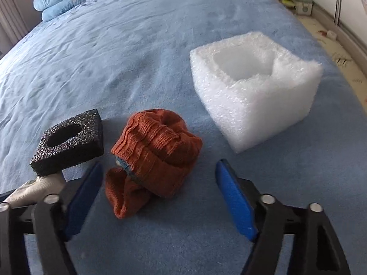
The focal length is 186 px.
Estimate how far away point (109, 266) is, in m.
0.097
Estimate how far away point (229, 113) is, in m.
0.119
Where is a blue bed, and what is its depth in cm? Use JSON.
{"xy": [128, 38], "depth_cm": 33.9}
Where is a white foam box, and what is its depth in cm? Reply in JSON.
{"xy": [255, 90], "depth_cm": 9.9}
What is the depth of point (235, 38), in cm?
15.2
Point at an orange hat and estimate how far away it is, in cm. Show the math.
Location: (155, 150)
Opposite edges: (112, 146), (181, 185)
Size in the image = √((181 - 112)² + (185 - 146)²) = 79 px
Physical size ≈ 5.4 cm
Distance = focal length · physical size / size in the image = 186 · 5.4 / 79 = 12.7 cm
